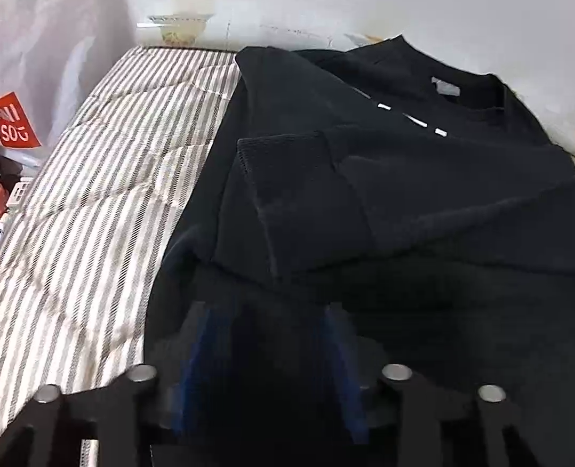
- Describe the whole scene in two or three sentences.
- A black garment is spread over a cream, quilted surface with thin dark stripes, and one of its parts is folded across the middle. Dark, blurry gripper fingers with pale round spots reach in from the bottom edge. At the left edge there is something red and white, partly cut off.
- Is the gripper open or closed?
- The gripper is open.
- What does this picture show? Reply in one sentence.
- A dark garment with one part folded across it lies on a pale striped, quilted surface, with black gripper fingers at the bottom of the view.
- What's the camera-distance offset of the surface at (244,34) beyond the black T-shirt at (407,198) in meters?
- 0.115 metres
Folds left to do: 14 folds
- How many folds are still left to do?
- 14 folds
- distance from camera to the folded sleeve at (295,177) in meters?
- 0.195 metres
